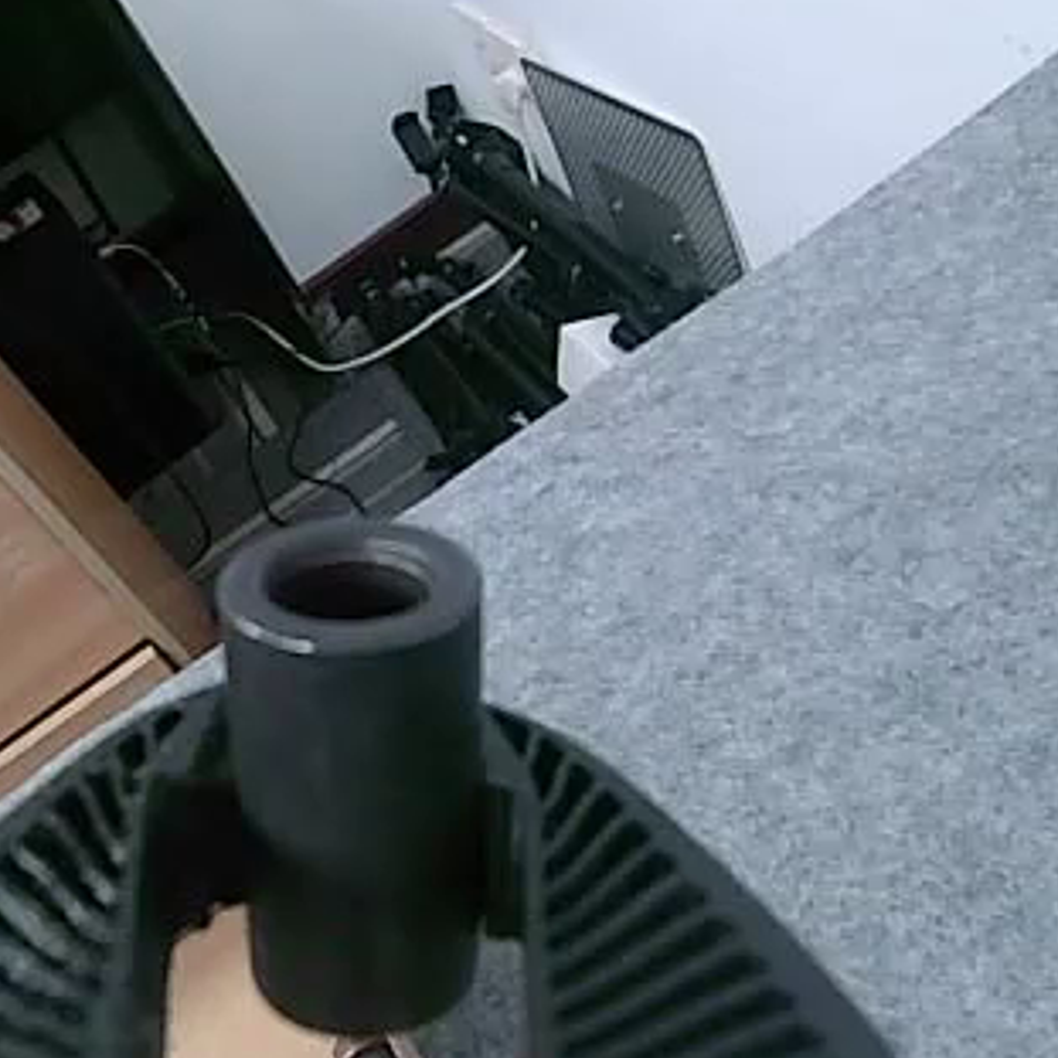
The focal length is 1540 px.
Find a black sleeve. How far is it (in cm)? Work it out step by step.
Position in the image: (355, 767)
Opposite edges: (231, 791), (485, 763)
Size in pixels = sqrt((485 - 231)^2 + (791 - 763)^2) = 256 px
True size ≈ 2.0 cm
Depth = focal length * true size / size in pixels = 1540 * 2.0 / 256 = 12.0 cm
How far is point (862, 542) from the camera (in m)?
0.43
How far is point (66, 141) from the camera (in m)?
1.52
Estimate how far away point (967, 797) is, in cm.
37.9
